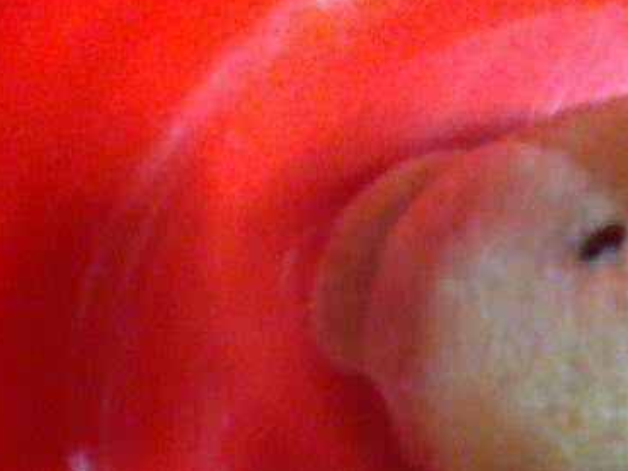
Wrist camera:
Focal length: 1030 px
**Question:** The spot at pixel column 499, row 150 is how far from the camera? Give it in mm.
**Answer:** approximately 99 mm

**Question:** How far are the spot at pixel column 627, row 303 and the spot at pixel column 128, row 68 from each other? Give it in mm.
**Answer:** approximately 70 mm

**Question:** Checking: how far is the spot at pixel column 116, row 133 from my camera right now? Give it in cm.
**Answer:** approximately 12.8 cm

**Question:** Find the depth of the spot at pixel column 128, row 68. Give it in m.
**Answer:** approximately 0.126 m

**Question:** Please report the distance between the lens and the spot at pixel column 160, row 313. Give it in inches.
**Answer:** approximately 5.1 in

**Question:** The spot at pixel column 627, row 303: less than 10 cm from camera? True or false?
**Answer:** true

